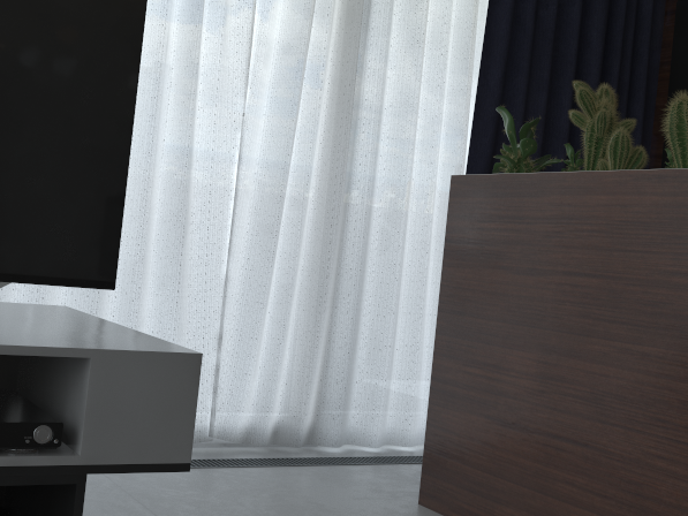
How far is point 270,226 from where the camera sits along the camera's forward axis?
3.47 meters

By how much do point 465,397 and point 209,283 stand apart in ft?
3.33

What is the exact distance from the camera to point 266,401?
3520mm

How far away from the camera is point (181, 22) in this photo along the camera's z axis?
332 cm

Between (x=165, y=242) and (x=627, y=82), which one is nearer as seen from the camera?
(x=165, y=242)

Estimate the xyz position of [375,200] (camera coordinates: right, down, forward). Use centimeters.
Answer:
(12, -21, 375)

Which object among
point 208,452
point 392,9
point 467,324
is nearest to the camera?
point 467,324

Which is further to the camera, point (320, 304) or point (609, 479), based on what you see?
point (320, 304)

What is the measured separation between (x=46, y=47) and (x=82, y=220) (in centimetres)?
31

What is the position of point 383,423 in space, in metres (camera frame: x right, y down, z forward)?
(0.14, 0.60, 3.75)

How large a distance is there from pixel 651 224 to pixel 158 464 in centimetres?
123

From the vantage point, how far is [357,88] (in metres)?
3.60

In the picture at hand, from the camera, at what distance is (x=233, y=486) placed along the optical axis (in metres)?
2.97

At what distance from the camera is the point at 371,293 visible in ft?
12.3

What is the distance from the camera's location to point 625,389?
232cm

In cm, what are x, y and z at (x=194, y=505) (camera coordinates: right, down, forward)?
(-39, 65, 272)

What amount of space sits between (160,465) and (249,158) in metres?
1.86

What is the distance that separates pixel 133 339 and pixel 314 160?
5.96 ft

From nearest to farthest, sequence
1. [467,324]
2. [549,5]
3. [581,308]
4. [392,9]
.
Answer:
[581,308], [467,324], [392,9], [549,5]

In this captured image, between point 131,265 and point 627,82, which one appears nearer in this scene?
point 131,265

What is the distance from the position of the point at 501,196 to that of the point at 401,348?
119 cm

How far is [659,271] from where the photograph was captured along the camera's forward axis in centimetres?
226

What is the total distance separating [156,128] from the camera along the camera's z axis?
326cm
